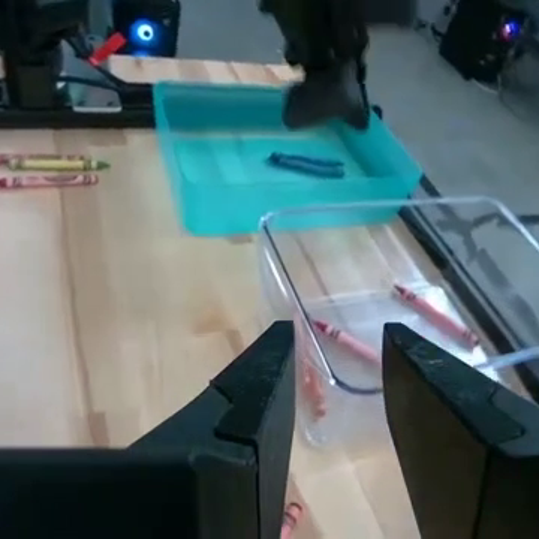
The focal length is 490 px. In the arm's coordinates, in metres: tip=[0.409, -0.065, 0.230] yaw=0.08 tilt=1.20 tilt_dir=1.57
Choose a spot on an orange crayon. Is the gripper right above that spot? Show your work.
Orange crayon: at (440, 319)
Where the gripper would land: below the picture
Offset right in the picture ≈ 0.166 m
Offset up in the picture ≈ 0.232 m
Picture right, in the arm's axes = (cos(yaw), sin(yaw)) = (cos(0.08), sin(0.08)) = (0.997, 0.080)
Picture up, in the arm's axes = (-sin(yaw), cos(yaw)) = (-0.080, 0.997)
Move = offset right × picture right + offset up × picture up = 0.166 × (0.997, 0.080) + 0.232 × (-0.080, 0.997) = (0.147, 0.245) m
Target = tip + move = (0.409, -0.065) + (0.147, 0.245) = (0.556, 0.180) m
Length of the move = √(0.147² + 0.245²) = 0.286 m
Lined up (within 0.02 m)? 0.286 ≥ 0.02, so no
